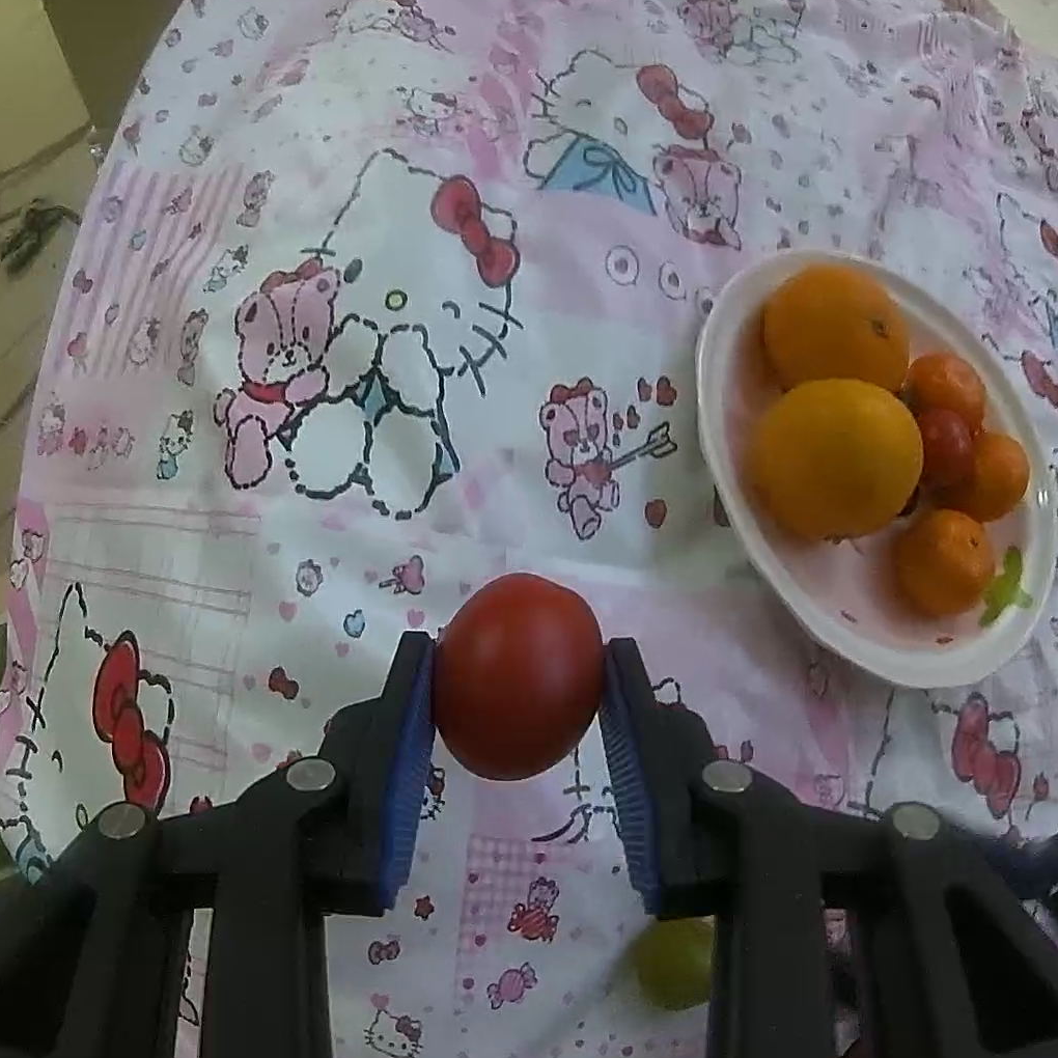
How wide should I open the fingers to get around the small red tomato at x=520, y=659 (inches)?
About 1.2in.
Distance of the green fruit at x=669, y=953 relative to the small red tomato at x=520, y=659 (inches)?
About 5.0in.
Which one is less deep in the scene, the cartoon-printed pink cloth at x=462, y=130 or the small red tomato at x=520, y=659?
The small red tomato.
